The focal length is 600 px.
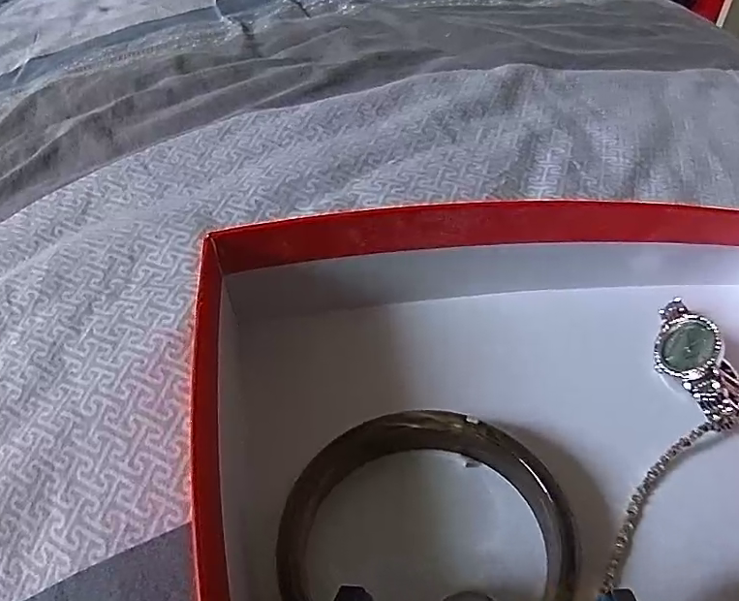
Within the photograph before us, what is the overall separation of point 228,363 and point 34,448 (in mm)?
69

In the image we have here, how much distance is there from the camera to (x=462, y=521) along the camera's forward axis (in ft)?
0.480

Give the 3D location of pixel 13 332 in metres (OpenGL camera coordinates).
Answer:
(-0.134, -0.003, -0.195)

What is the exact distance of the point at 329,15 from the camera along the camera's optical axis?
415 mm

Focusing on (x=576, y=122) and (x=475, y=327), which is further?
(x=576, y=122)

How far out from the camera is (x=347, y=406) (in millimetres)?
169

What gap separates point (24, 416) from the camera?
16.9 cm

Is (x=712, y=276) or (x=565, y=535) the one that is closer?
(x=565, y=535)

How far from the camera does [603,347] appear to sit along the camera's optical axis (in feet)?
0.608

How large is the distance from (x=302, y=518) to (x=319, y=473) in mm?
13

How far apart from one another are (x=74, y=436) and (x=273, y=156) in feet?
0.472

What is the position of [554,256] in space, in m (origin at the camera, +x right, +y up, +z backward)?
(0.060, 0.016, -0.191)

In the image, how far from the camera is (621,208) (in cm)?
17.9

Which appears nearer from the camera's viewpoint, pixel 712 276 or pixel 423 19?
pixel 712 276

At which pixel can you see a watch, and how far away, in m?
(689, 351), 0.175 m

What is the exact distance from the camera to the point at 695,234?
189 mm

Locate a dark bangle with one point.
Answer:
(317, 488)

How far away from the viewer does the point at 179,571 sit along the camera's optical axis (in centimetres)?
13.5

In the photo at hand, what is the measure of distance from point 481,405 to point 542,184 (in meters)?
0.115
